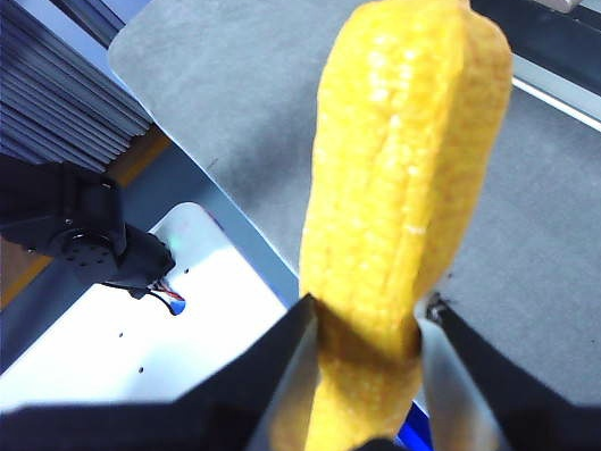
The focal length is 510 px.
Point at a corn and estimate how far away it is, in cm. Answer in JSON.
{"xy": [393, 198], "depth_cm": 10.4}
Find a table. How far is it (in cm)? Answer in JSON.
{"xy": [568, 267], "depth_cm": 42.0}
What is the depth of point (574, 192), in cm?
44.4
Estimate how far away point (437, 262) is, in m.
0.113
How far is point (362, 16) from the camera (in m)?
0.103
